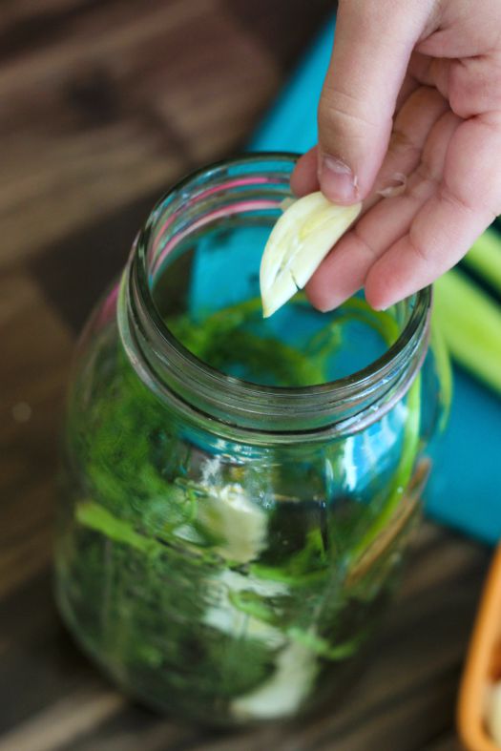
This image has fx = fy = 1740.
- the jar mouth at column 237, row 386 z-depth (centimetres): 40.7
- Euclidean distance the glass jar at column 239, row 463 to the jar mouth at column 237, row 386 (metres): 0.035
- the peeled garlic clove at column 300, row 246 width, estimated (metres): 0.014
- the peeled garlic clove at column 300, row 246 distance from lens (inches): 17.0
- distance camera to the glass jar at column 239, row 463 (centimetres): 43.6
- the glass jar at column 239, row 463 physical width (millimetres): 96
